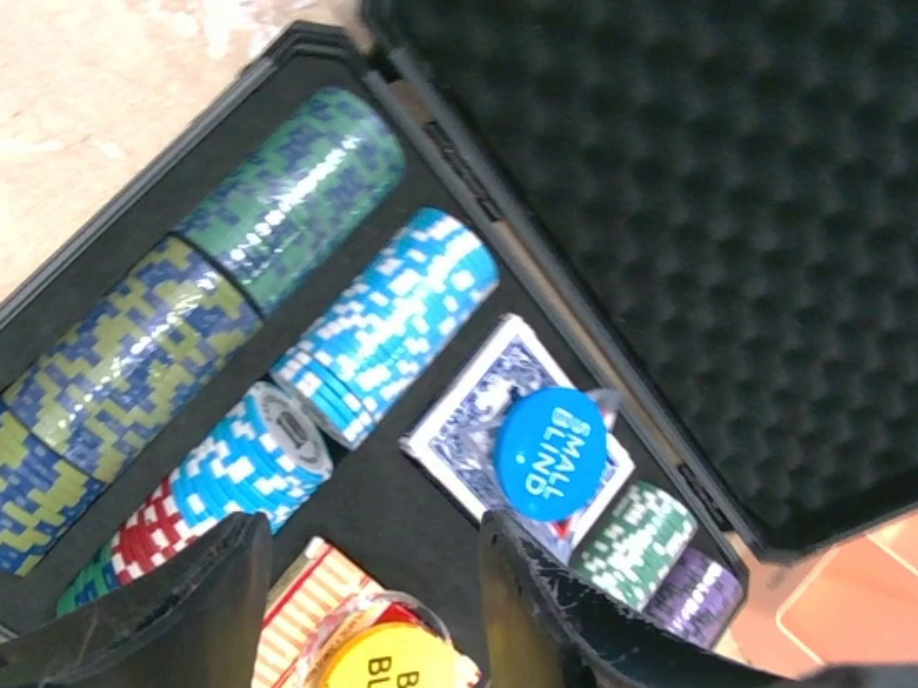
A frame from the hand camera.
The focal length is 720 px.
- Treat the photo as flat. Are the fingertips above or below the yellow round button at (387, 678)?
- Above.
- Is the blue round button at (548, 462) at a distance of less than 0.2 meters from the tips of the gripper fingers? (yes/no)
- Yes.
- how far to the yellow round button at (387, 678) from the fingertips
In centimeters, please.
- About 11.3 centimeters.
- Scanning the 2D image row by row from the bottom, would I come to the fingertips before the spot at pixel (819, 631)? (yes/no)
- No.
